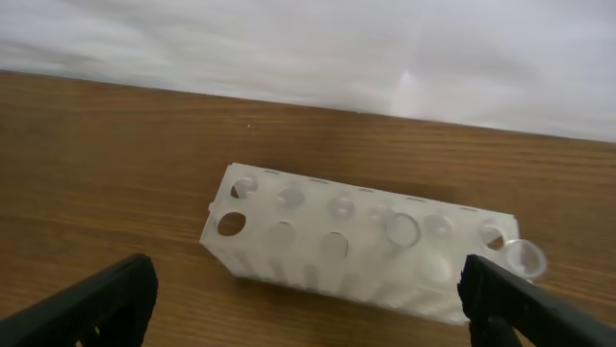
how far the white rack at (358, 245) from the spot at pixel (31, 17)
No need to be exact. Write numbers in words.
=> thirty-eight centimetres
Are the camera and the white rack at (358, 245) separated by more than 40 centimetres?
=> nope
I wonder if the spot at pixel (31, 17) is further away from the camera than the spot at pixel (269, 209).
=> yep
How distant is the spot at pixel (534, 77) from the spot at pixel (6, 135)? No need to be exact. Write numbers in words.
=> fifty-two centimetres
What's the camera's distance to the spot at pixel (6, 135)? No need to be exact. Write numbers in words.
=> thirty-three centimetres
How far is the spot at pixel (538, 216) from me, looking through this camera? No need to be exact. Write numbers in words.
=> twenty-eight centimetres
